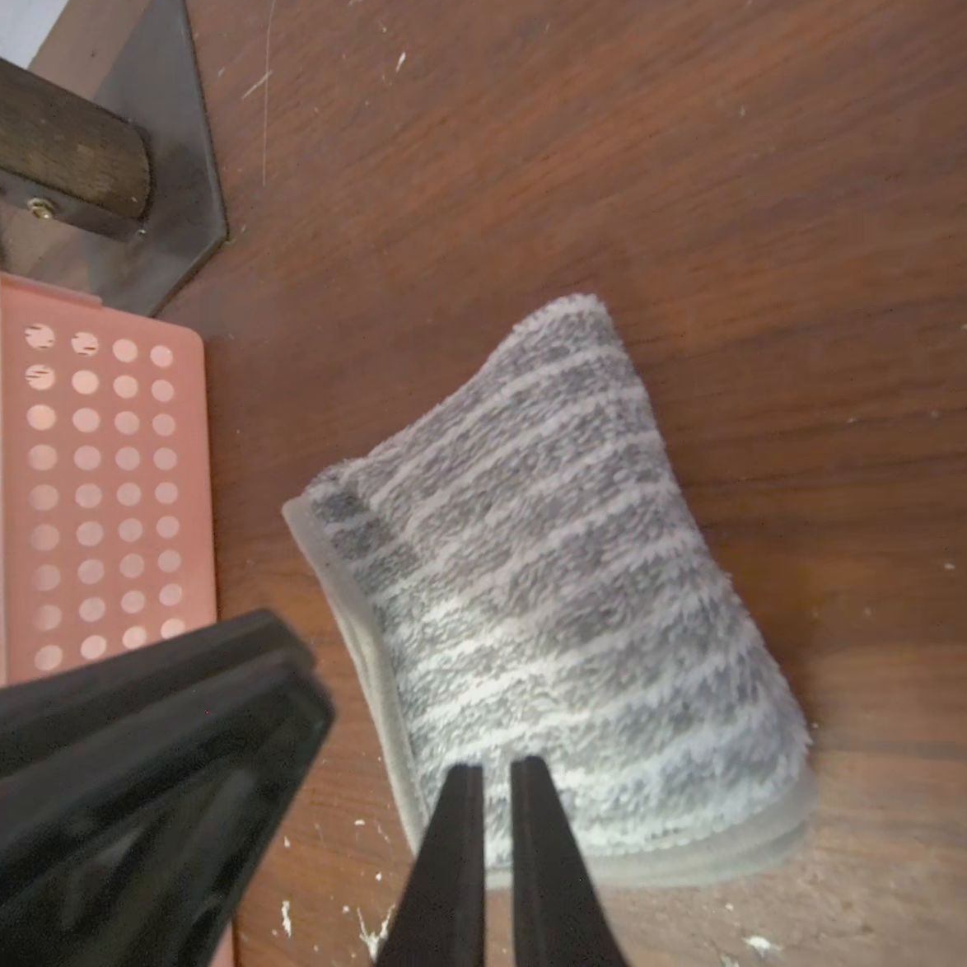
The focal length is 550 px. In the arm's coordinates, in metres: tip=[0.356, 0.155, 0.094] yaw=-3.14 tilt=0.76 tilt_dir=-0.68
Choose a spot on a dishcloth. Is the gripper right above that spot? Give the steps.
Dishcloth: at (562, 594)
Going straight down, the gripper lands at: (577, 710)
Error right in the image: about -0.005 m
Error up in the image: about 0.024 m
Image right, in the arm's axes = (cos(yaw), sin(yaw)) = (cos(-3.14), sin(-3.14)) = (-1.000, -0.002)
Image up, in the arm's axes = (-sin(yaw), cos(yaw)) = (0.002, -1.000)
Move = error right * image right + error up * image up = -0.005 * (-1.000, -0.002) + 0.024 * (0.002, -1.000) = (0.005, -0.024) m
Target = tip + move = (0.356, 0.155) + (0.005, -0.024) = (0.361, 0.131) m
Distance to move = sqrt(0.005^2 + (-0.024)^2) = 0.025 m
Lined up (within 0.02 m)? 0.025 >= 0.02, so no
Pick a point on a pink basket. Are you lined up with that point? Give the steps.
Pink basket: at (93, 492)
Going straight down, the gripper lands at: (577, 710)
Error right in the image: about -0.208 m
Error up in the image: about 0.040 m
Image right, in the arm's axes = (cos(yaw), sin(yaw)) = (cos(-3.14), sin(-3.14)) = (-1.000, -0.002)
Image up, in the arm's axes = (-sin(yaw), cos(yaw)) = (0.002, -1.000)
Move = error right * image right + error up * image up = -0.208 * (-1.000, -0.002) + 0.040 * (0.002, -1.000) = (0.208, -0.040) m
Target = tip + move = (0.356, 0.155) + (0.208, -0.040) = (0.564, 0.115) m
Distance to move = sqrt(0.208^2 + (-0.040)^2) = 0.212 m
Lined up (within 0.02 m)? 0.212 >= 0.02, so no
